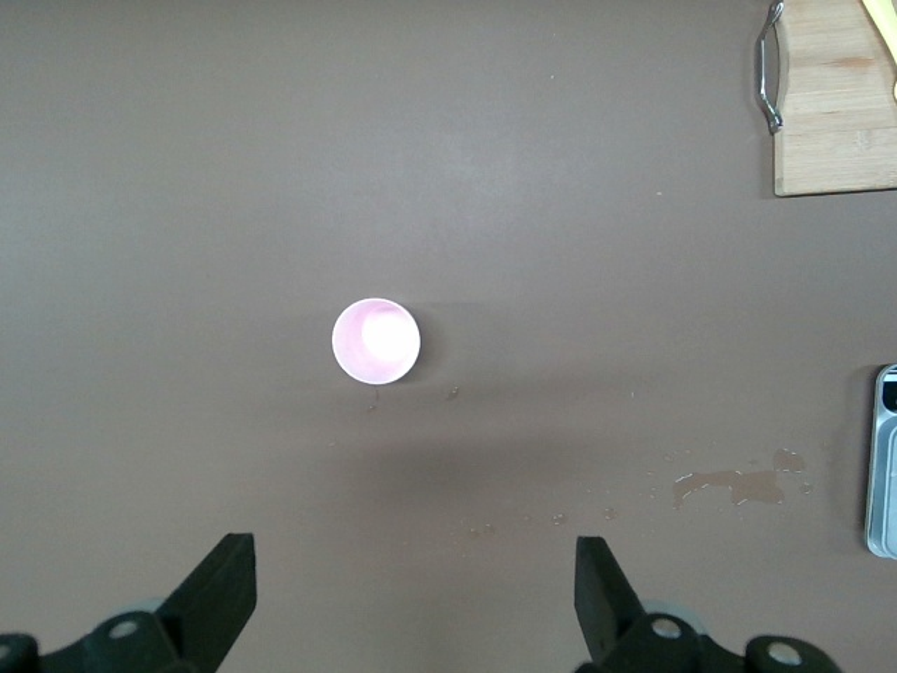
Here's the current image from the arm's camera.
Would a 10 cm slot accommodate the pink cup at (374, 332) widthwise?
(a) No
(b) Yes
b
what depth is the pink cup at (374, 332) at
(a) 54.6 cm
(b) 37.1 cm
a
